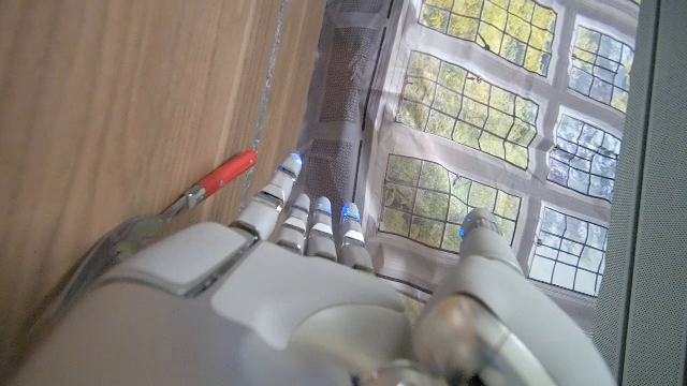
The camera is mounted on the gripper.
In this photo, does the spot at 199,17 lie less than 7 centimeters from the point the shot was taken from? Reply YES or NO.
NO
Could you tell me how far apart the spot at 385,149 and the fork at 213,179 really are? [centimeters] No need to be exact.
Approximately 38 centimeters
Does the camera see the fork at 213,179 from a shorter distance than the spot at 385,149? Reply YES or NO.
YES
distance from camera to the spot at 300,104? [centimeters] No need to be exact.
Approximately 50 centimeters
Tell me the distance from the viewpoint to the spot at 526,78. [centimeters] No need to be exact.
Approximately 57 centimeters
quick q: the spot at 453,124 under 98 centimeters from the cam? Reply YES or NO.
YES
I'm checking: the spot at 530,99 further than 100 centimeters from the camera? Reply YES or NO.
NO
